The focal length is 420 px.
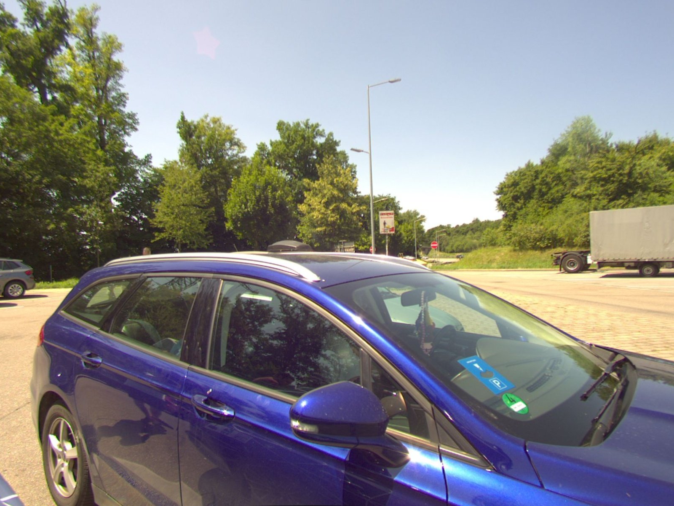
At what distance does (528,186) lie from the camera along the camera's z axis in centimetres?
4748

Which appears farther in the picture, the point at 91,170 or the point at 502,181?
the point at 502,181

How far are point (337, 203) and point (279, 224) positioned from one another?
37.7ft

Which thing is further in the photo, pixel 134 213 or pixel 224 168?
pixel 224 168

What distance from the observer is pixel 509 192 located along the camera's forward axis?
49.0 metres

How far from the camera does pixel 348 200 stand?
2458 cm

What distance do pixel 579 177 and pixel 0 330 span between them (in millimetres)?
45763

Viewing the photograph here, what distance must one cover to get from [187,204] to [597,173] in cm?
3471

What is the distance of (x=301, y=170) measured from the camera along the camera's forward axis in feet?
235

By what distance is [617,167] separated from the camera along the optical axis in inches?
1436

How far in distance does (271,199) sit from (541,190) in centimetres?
2943

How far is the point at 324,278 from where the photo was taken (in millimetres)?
2609

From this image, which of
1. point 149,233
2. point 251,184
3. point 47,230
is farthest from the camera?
point 149,233

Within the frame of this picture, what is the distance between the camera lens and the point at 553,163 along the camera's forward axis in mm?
50795

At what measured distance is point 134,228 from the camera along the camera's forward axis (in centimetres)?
3877

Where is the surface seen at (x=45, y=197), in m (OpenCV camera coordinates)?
(-18.66, -3.45, 25.66)

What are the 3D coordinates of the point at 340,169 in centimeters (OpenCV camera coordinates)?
(17, -488, 2533)

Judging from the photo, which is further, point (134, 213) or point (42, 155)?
point (134, 213)

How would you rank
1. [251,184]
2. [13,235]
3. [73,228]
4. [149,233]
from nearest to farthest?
[13,235]
[73,228]
[251,184]
[149,233]

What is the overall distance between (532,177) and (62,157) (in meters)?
44.5

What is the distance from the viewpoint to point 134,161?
41636 millimetres

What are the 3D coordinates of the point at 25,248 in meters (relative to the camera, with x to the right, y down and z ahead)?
(-19.97, -0.25, 25.58)

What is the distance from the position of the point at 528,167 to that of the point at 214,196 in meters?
36.5
